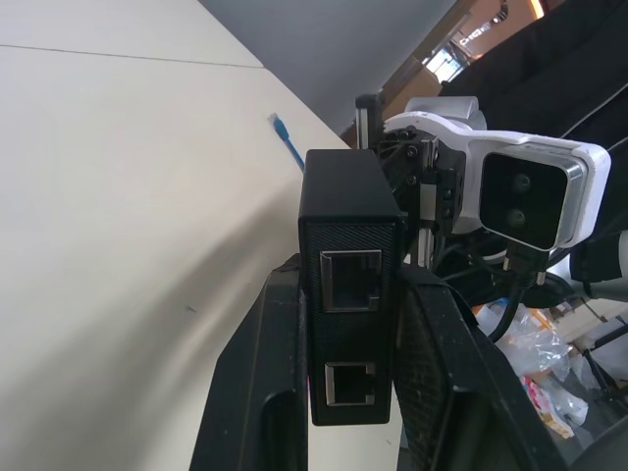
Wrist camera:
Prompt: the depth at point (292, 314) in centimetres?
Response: 7.3

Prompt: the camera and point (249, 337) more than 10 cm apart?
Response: Nope.

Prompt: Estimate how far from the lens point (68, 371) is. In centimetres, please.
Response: 15.9

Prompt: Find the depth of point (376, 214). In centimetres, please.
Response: 7.8

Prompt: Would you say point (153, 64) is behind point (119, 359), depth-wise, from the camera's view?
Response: Yep.

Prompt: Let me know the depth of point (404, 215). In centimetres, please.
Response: 8.0

